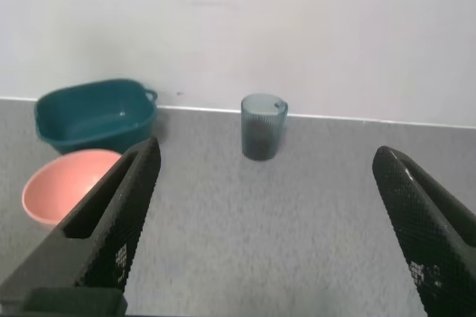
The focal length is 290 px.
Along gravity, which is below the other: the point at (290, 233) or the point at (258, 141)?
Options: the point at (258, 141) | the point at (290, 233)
the point at (290, 233)

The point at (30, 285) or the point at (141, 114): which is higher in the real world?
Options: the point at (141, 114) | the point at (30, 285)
the point at (30, 285)

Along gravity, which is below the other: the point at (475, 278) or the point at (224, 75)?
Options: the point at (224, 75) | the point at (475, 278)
the point at (224, 75)

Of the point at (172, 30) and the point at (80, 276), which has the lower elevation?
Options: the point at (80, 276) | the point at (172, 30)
the point at (172, 30)

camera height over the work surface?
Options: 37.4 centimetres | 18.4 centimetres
37.4 centimetres

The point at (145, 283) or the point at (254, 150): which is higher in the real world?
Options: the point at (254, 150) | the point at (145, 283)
the point at (254, 150)

